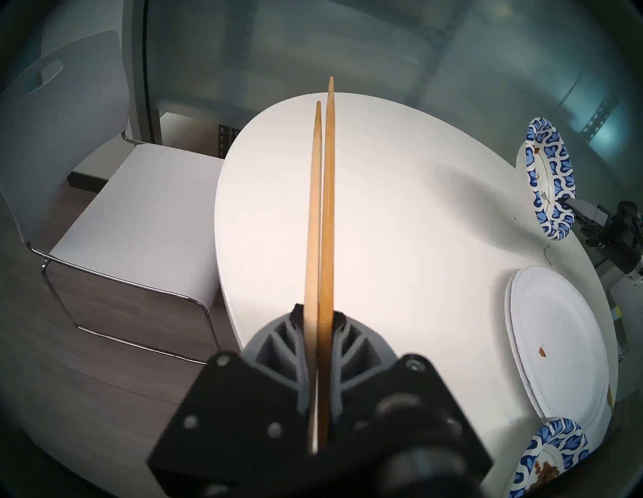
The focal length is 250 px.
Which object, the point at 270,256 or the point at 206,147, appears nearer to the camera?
the point at 270,256

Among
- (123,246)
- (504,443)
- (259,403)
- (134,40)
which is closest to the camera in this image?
(259,403)

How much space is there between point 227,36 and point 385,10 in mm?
457

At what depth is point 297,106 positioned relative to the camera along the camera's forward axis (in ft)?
1.46

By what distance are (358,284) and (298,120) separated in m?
0.32

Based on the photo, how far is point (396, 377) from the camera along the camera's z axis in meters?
0.07

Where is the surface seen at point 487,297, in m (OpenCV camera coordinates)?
(0.217, 0.065, 0.295)

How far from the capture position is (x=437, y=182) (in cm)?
43.2

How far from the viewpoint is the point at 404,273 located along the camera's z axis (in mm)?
275

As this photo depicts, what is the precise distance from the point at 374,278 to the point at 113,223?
595 mm

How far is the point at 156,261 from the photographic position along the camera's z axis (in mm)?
482

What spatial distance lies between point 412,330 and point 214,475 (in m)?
0.23

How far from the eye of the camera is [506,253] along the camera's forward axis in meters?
0.37

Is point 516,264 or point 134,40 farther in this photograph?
point 134,40

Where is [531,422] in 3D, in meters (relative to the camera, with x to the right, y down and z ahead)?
(0.234, 0.194, 0.204)

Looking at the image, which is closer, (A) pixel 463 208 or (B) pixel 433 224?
(B) pixel 433 224

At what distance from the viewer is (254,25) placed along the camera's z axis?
598 millimetres

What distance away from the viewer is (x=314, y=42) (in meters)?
0.64

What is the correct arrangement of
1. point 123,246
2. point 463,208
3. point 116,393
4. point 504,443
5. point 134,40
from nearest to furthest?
point 504,443, point 463,208, point 123,246, point 134,40, point 116,393

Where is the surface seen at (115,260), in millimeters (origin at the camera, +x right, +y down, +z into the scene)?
(-425, 28, 453)

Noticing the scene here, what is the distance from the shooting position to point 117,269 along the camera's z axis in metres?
0.45

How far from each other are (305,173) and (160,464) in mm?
322

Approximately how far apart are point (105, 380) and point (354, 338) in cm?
100.0
